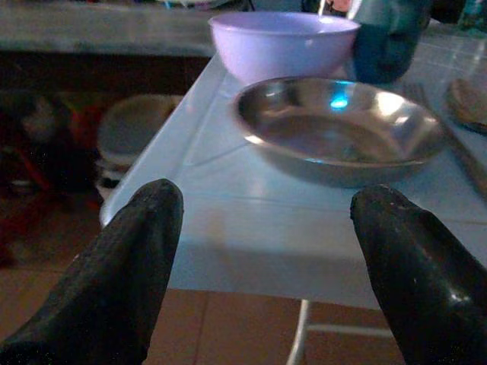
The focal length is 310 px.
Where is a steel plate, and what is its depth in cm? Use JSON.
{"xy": [338, 129], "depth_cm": 23.9}
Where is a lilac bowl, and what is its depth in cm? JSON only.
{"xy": [281, 46], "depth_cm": 24.1}
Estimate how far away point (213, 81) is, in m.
0.33
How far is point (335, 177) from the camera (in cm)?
15.9
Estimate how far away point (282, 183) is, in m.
0.18
